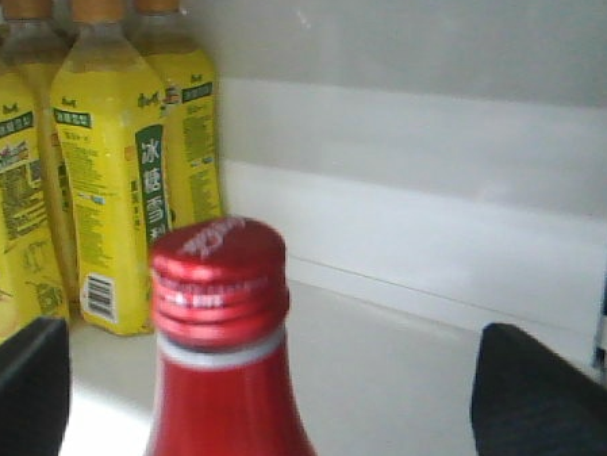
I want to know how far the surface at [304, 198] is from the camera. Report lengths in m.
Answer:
0.483 meters from the camera.
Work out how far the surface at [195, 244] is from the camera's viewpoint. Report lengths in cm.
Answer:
About 13.0 centimeters.
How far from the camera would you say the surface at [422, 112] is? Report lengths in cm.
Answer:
I'd estimate 41.5 centimeters.
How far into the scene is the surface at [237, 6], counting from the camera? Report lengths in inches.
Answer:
17.7 inches.
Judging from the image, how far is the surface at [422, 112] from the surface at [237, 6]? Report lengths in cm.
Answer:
They're about 14.8 centimeters apart.
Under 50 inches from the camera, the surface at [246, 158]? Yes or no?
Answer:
Yes
